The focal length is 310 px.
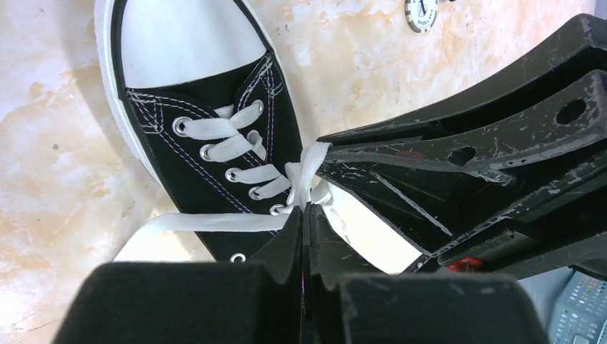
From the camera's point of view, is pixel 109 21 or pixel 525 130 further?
pixel 109 21

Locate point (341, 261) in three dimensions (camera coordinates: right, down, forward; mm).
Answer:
(9, 24, 82)

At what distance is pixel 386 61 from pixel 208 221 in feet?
0.623

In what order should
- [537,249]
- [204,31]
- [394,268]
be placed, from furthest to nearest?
[394,268] > [204,31] > [537,249]

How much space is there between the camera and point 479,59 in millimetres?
333

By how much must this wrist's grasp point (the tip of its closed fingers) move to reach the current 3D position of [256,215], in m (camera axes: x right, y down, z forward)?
(-0.028, 0.004, 0.019)

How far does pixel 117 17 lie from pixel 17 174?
0.283 feet

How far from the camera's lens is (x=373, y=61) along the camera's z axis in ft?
0.811

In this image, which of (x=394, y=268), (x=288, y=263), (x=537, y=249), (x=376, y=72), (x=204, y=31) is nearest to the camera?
(x=288, y=263)

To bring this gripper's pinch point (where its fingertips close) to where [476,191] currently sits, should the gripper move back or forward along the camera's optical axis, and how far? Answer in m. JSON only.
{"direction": "back", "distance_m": 0.020}

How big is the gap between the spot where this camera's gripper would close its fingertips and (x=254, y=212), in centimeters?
3.7

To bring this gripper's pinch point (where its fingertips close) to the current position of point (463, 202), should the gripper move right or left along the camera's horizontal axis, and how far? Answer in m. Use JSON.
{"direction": "right", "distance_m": 0.069}

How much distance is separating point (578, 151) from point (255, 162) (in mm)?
124

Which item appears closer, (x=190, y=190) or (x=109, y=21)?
(x=109, y=21)

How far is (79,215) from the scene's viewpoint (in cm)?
15.6

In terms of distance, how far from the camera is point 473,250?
0.130 m

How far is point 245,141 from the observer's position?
0.148 metres

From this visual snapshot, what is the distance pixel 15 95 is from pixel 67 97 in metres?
0.018

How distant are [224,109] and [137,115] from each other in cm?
3.8

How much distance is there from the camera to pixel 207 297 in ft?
0.103

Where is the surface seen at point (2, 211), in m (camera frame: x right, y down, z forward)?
(-0.139, 0.018, 0.139)

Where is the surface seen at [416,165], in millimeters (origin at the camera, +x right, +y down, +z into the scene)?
(43, -3, 122)

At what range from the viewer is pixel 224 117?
0.151 metres

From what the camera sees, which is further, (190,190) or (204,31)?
(190,190)

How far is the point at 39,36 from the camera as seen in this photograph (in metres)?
0.133

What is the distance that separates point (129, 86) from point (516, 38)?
42.6 cm

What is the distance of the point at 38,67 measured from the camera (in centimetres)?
13.5
